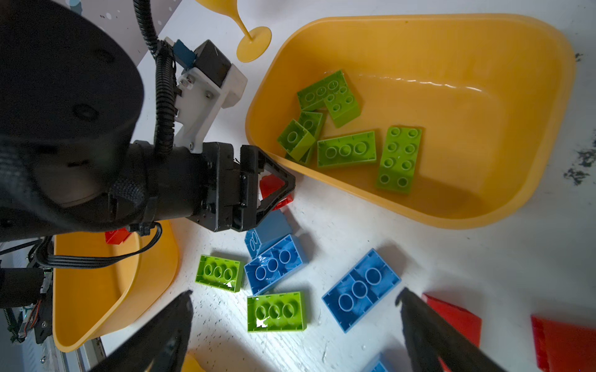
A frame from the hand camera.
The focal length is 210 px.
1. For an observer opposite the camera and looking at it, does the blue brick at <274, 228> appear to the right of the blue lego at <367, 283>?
yes
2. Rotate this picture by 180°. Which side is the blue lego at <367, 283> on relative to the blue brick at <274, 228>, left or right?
left
